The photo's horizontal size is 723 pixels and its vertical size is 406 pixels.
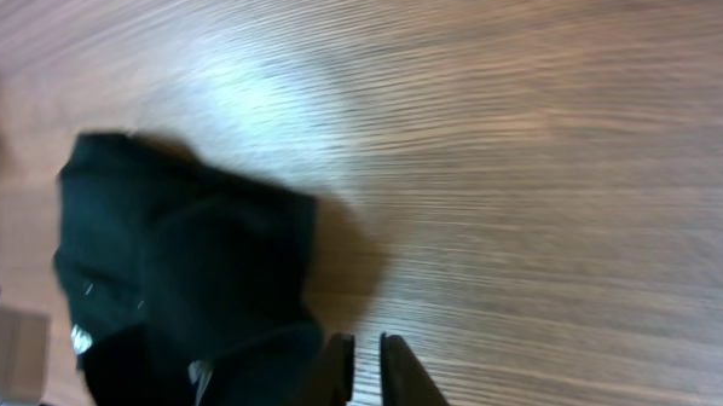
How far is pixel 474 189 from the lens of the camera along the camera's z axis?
0.196m

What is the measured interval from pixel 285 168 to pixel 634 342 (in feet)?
0.666

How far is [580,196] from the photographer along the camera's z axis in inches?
6.95

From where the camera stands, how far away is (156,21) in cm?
26.6

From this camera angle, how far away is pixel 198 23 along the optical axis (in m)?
0.252

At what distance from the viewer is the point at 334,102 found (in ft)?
0.723

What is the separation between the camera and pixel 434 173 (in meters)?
0.203

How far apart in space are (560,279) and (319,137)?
14.7 centimetres

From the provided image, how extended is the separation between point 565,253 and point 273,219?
0.496ft

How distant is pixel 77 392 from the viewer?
0.395 m

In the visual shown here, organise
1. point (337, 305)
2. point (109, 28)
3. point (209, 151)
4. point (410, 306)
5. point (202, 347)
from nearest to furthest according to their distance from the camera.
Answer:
point (202, 347)
point (410, 306)
point (337, 305)
point (209, 151)
point (109, 28)

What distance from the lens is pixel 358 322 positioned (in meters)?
0.238

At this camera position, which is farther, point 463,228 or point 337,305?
point 337,305

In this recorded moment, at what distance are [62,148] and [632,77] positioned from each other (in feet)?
1.335

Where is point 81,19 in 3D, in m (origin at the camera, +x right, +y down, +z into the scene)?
(-0.212, -0.139, 0.298)

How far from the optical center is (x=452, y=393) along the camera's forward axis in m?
0.220

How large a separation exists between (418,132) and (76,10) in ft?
0.934

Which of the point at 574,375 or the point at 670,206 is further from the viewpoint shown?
the point at 574,375

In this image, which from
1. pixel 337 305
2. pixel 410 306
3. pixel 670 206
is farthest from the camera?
pixel 337 305

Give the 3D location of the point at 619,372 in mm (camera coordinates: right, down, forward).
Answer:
(123, 81, 182)

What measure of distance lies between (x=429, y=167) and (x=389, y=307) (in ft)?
0.279

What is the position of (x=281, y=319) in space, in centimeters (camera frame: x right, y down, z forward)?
(-3.9, 5.6, 18.9)

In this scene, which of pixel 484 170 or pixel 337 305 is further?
pixel 337 305
